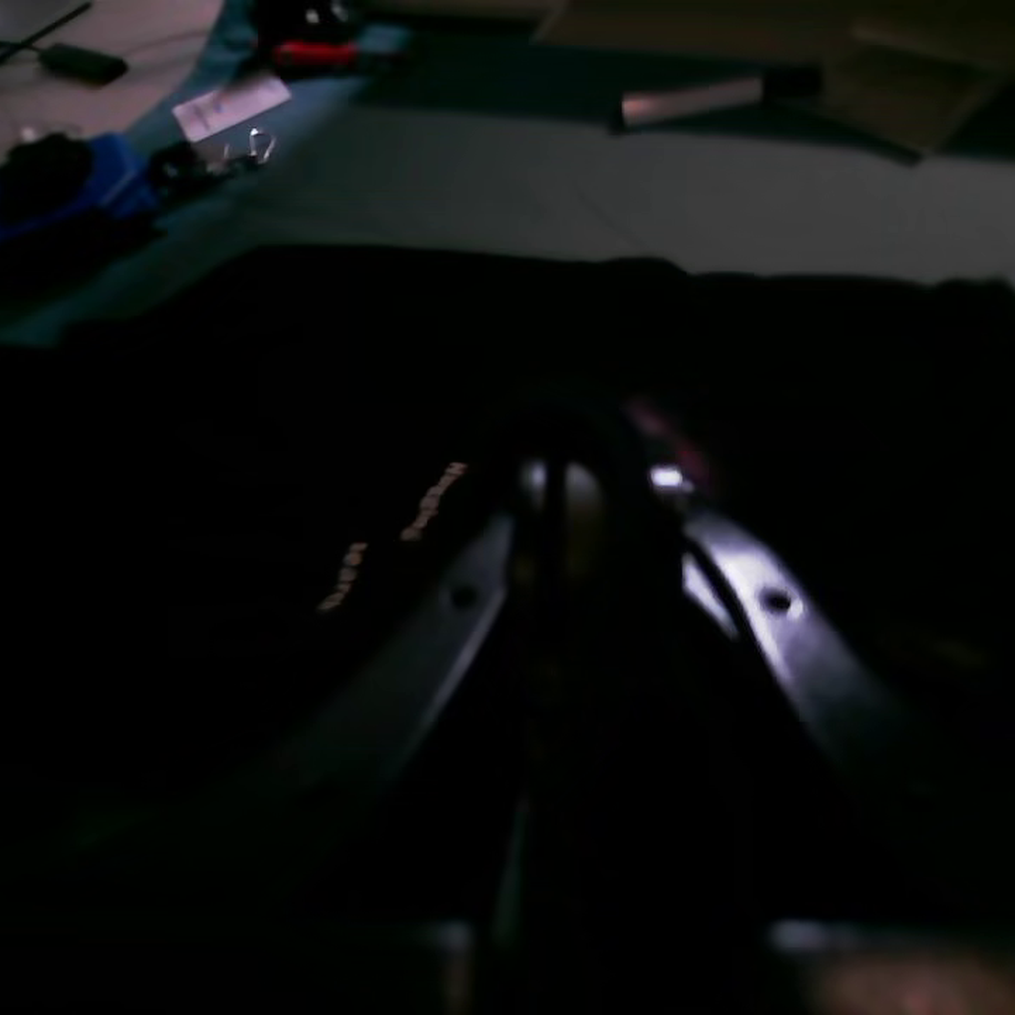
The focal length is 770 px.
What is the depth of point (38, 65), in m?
0.707
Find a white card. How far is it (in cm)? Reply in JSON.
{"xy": [207, 114], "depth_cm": 61.3}
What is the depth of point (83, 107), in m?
0.650
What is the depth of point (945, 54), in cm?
52.0
